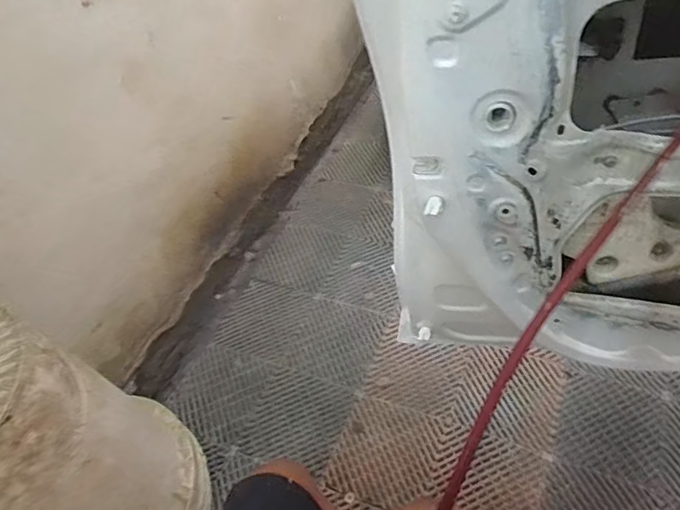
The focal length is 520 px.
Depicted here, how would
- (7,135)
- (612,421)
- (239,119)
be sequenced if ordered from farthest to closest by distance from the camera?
(239,119)
(612,421)
(7,135)

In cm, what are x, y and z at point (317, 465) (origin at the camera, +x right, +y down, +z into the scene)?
(-4.0, 41.6, 104.9)

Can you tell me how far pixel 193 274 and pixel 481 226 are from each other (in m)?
0.998

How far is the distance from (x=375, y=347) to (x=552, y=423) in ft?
1.311

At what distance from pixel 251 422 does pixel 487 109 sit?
2.852ft

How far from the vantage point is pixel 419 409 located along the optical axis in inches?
41.85

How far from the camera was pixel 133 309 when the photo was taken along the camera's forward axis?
4.018ft

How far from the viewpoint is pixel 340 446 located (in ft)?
3.506

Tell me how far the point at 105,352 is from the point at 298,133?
0.924m

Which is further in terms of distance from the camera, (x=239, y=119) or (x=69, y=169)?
(x=239, y=119)

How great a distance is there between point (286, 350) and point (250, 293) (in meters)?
0.200

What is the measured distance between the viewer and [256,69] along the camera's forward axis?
1454 mm

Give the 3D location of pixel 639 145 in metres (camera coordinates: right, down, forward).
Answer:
(0.294, -0.108, 0.483)

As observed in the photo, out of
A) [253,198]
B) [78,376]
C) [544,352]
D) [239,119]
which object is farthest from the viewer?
[253,198]

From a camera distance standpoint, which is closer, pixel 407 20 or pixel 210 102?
pixel 407 20

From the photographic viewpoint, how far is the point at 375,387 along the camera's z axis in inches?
44.45

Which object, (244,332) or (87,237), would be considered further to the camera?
(244,332)

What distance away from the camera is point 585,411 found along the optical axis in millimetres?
1012

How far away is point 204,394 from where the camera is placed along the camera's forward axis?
1167 millimetres

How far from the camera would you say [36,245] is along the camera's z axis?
968 mm

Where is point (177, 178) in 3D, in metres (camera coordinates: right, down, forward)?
(-0.379, -0.182, 1.285)

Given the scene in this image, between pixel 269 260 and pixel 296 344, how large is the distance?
0.875 feet

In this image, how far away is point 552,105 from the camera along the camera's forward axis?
0.458 meters
